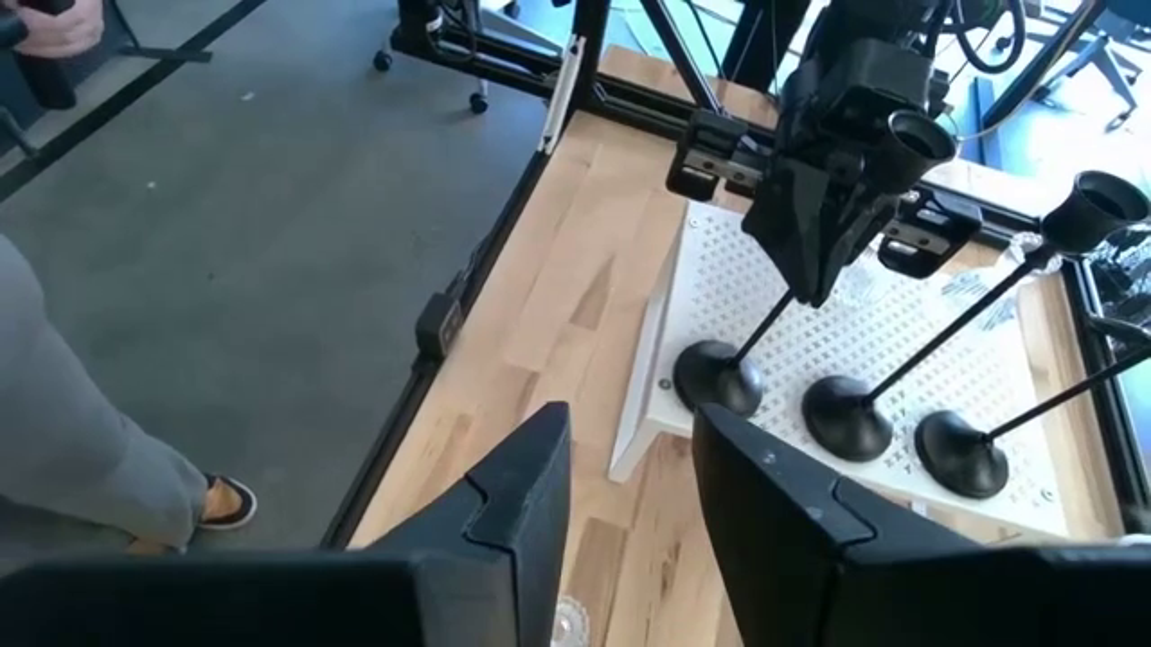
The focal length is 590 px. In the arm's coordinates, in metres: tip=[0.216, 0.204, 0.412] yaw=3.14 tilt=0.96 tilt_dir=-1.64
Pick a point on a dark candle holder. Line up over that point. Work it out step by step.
Dark candle holder: at (1105, 205)
Going straight down, the gripper lands: below the picture
Error right in the picture ≈ 0.223 m
Error up in the picture ≈ 0.139 m
Picture right, in the arm's axes = (cos(yaw), sin(yaw)) = (cos(3.14), sin(3.14)) = (-1.000, 0.002)
Picture up, in the arm's axes = (-sin(yaw), cos(yaw)) = (-0.002, -1.000)
Move = error right × picture right + error up × picture up = 0.223 × (-1.000, 0.002) + 0.139 × (-0.002, -1.000) = (-0.223, -0.139) m
Target = tip + move = (0.216, 0.204) + (-0.223, -0.139) = (-0.007, 0.065) m
Distance to move = √((-0.223)² + (-0.139)²) = 0.263 m
Lined up before moving (within 0.02 m)? 0.263 ≥ 0.02, so no
